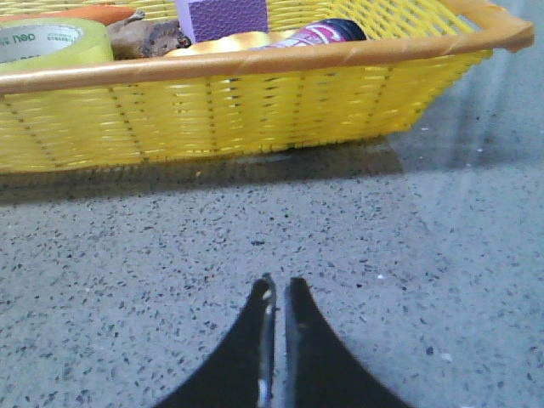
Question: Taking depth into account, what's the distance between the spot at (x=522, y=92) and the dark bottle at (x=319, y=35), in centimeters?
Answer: Somewhere around 16.8 cm.

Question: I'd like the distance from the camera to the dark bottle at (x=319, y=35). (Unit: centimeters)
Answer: Depth: 24.3 cm.

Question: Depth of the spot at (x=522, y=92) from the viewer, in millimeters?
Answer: 306 mm or so.

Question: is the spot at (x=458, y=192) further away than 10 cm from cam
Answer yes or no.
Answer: yes

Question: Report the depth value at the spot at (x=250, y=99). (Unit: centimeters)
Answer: Roughly 19.6 cm.

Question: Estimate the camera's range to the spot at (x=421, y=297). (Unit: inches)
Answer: Estimated at 6.5 in.

